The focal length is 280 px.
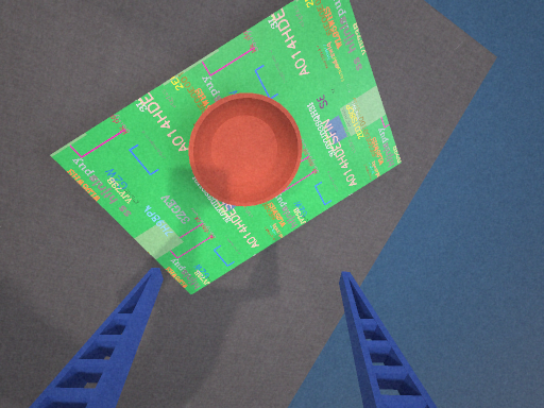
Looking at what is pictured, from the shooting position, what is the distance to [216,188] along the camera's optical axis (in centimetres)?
20.4

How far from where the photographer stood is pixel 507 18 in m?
1.176

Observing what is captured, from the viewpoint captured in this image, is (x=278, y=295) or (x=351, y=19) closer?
(x=351, y=19)

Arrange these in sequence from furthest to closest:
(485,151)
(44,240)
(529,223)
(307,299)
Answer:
(529,223), (485,151), (307,299), (44,240)

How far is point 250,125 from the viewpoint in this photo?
201 millimetres

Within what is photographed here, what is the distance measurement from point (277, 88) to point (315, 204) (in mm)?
99

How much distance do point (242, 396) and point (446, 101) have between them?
0.397m

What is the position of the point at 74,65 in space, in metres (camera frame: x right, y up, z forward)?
(-0.126, 0.089, 0.182)

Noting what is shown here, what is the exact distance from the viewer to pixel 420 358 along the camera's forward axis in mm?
2038

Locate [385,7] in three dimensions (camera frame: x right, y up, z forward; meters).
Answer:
(0.085, 0.147, 0.214)

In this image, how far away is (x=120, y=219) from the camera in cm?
20.8

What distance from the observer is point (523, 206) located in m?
1.663

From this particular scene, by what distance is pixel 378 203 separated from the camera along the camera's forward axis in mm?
286

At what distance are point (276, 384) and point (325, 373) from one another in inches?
68.55

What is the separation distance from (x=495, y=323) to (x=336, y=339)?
1.320 metres

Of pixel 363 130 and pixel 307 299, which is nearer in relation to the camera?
pixel 363 130

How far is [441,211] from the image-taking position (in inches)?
59.80
